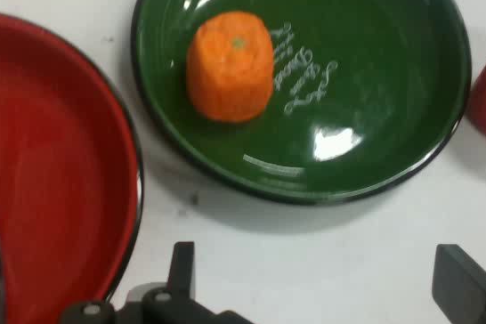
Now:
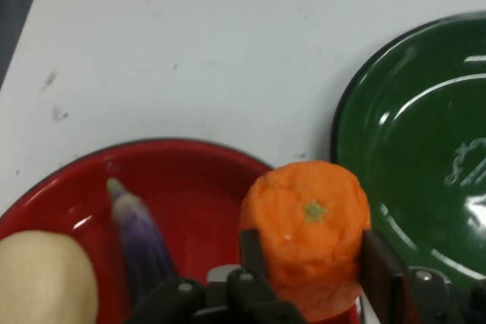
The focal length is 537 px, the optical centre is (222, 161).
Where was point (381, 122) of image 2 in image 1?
[185, 7]
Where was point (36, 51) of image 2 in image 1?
out of view
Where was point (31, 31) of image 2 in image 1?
out of view
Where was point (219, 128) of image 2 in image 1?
[25, 9]
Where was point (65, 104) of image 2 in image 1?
out of view
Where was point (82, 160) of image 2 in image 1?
out of view
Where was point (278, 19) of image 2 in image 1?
out of view
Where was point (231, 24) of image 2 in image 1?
out of view
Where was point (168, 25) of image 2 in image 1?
out of view
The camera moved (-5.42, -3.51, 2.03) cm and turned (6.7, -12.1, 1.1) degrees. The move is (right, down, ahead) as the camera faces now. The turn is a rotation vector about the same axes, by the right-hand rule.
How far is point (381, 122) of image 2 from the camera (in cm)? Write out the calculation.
Same point in image 1: (185, 7)
Lens distortion: small
Corrected for the turn = (185, 7) rotated by (-6.7, 12.1, -1.1) degrees = (296, 72)
Parallax in x = 296 - 381 = -85 px
Pixels from centre = 296 - 222 = 74 px
Depth = (focal length × move right - pixels from centre × move ahead) / parallax = (537 × (-5.42) - 74 × 2.03) / (-85) = (-2910.54 - 150.22) / (-85) = -3060.76 / (-85) = 36.0 cm
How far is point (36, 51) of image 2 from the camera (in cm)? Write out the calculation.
Same point in image 1: out of view, so can't triangulate
Estimated depth ≈ 45.6 cm
